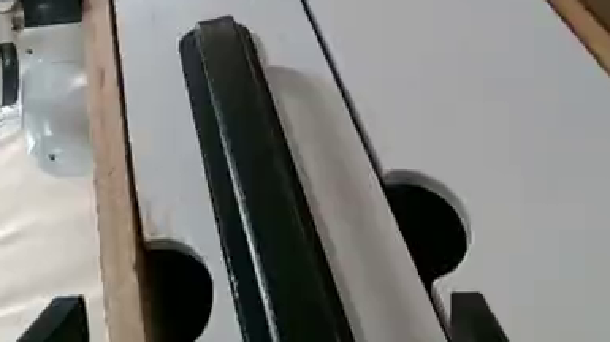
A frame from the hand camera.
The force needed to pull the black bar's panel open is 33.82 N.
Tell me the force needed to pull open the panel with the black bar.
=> 33.82 N
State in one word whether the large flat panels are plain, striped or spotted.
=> Plain
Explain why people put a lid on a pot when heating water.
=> A lid traps heat, so the water boils faster.
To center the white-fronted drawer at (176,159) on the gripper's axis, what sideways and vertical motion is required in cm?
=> 3.7 cm left, 2.1 cm up.
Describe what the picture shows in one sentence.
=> A close-up of white panels with rounded cutouts, a long black bar on one of them, and wooden edging at the sides.
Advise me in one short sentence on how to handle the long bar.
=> Grip it firmly around its sides and pull gently and evenly.
